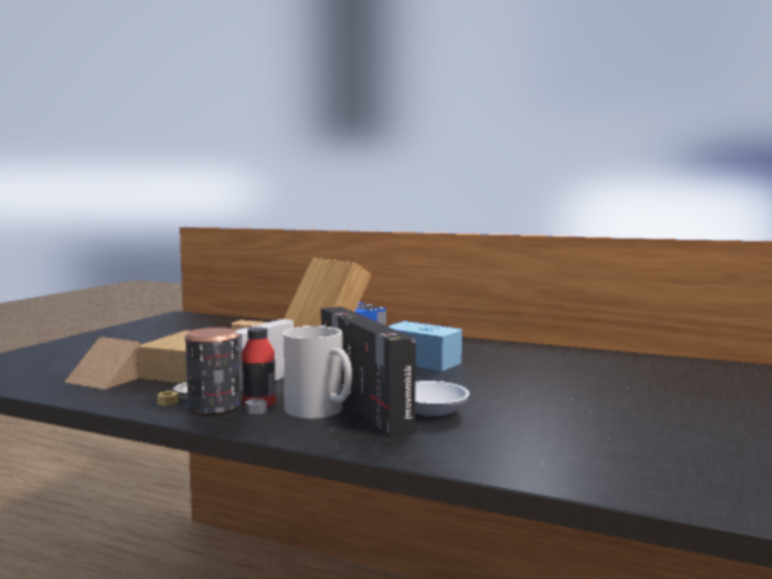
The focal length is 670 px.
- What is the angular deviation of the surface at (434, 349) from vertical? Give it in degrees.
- Around 0°.
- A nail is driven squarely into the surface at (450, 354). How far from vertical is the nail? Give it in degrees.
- Around 90°.
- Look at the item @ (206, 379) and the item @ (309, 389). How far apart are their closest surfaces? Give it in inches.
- Around 2.5 inches.
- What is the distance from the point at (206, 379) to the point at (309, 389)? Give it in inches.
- Around 5.6 inches.
